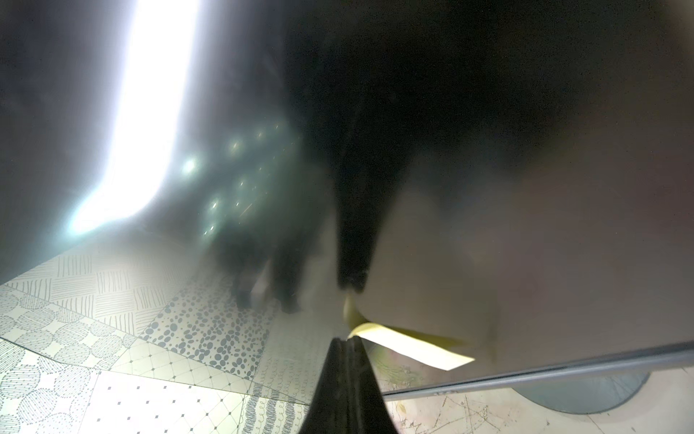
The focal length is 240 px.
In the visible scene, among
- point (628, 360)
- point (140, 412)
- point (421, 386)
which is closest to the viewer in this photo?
point (628, 360)

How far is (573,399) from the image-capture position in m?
0.256

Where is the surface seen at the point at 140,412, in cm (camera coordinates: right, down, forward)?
(-50.0, 45.6, 59.5)

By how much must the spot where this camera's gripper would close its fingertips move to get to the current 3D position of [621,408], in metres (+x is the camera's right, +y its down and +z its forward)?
(0.266, 0.124, 0.138)

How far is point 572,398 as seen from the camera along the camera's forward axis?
257 mm

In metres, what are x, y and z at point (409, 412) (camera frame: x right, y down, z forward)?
(0.127, 0.359, 0.468)

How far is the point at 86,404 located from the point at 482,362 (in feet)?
2.837

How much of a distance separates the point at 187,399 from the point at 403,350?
0.781 m

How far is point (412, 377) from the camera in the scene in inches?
6.88

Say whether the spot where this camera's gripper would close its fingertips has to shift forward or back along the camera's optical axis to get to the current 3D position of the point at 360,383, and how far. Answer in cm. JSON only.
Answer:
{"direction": "back", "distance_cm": 2.5}

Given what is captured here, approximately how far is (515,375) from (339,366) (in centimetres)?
13.0

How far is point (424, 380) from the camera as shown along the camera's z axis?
0.176 m

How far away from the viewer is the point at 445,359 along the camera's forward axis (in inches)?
5.33

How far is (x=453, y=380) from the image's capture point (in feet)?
0.550

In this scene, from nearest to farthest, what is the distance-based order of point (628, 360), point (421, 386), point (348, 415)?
point (348, 415) → point (628, 360) → point (421, 386)

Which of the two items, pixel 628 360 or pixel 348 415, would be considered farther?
pixel 628 360

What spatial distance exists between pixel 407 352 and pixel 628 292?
88 mm

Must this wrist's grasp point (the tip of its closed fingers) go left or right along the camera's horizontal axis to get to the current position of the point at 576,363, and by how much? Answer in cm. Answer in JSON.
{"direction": "right", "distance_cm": 11.4}

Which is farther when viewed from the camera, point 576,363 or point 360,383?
point 576,363

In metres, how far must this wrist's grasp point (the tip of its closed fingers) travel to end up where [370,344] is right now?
0.036

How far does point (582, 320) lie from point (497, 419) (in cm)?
35.1

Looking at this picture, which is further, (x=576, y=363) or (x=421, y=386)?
(x=421, y=386)

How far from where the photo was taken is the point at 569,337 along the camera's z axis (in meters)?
0.100

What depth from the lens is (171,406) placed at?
2.042 feet

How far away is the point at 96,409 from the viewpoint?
1.860ft

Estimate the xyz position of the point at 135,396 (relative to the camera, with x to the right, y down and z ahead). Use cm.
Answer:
(-51.5, 42.1, 59.8)
